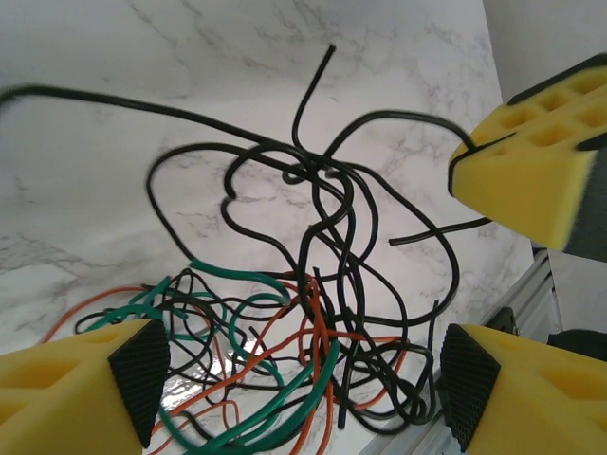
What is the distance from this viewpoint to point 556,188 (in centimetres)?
10.5

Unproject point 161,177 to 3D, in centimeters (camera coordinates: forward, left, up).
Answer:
(21.4, 8.1, 2.8)

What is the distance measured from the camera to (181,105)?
8.88 inches

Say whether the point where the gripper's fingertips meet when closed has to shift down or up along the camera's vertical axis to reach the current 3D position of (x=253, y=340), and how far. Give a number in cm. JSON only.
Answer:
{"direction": "down", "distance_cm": 4.5}

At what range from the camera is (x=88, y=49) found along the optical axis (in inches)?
7.64

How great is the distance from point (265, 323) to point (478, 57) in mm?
500

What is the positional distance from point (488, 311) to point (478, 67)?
1.118ft

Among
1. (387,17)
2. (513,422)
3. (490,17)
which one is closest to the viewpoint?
(513,422)

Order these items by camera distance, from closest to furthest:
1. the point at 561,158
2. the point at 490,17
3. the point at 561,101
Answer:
the point at 561,158 < the point at 561,101 < the point at 490,17

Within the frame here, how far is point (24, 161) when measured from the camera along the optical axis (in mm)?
172

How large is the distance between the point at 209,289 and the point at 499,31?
2.120 ft

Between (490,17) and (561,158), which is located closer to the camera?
(561,158)

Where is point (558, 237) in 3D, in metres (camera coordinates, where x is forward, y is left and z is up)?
(0.111, -0.078, -0.003)

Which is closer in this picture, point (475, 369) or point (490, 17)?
point (475, 369)

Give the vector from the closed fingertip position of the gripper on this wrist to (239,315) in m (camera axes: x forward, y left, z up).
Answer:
(0.142, 0.041, -0.027)

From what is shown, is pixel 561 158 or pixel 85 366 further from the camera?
pixel 561 158

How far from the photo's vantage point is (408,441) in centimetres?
34.2

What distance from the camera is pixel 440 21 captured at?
0.46 m

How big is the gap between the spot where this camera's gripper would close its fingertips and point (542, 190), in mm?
81

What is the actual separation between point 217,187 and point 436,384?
311mm

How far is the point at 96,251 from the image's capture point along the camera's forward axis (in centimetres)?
18.8

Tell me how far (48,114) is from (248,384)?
0.19m

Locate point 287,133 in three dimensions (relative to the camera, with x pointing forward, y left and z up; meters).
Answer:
(0.280, 0.011, 0.071)

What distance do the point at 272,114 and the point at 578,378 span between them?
9.54 inches

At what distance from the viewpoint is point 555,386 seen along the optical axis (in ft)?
0.23

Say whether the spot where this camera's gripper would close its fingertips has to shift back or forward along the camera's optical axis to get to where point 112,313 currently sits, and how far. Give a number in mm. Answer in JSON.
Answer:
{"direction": "forward", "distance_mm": 90}

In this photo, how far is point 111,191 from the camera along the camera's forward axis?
19.5 cm
